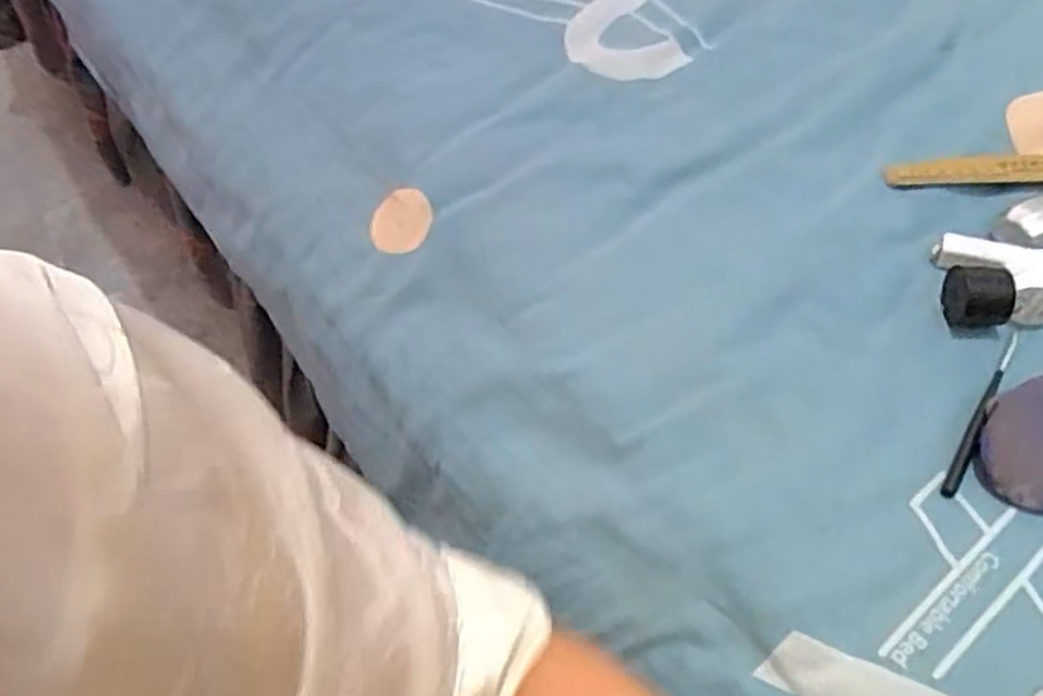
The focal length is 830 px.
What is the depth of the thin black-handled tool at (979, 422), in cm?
44.0
